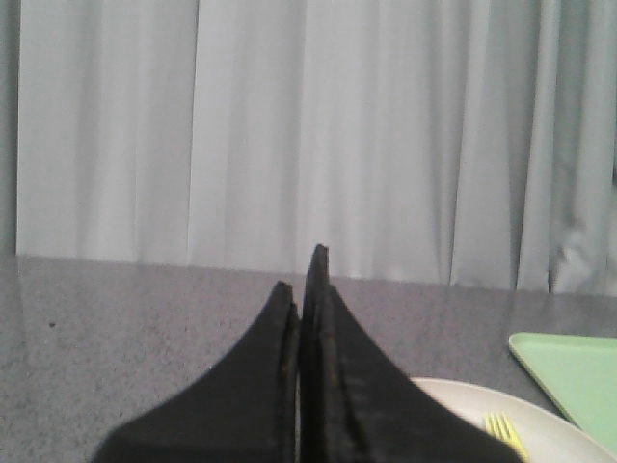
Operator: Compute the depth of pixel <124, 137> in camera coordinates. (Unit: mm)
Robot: Looks like 759 millimetres.
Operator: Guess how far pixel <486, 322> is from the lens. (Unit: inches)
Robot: Estimated at 25.4 inches.
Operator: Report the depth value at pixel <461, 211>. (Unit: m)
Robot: About 0.759 metres.
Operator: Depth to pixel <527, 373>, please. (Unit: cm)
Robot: Depth: 51.8 centimetres.
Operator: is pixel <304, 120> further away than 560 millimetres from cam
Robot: Yes.
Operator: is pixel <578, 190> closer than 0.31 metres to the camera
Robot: No.
